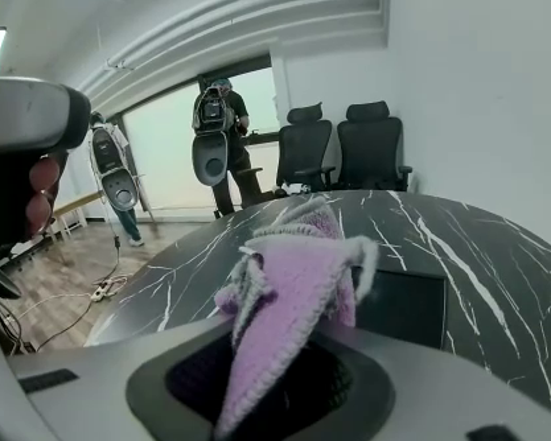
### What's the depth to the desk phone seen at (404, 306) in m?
0.10 m.

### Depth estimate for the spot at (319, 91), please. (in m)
1.57 m.

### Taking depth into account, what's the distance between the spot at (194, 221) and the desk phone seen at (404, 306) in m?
2.73 m.

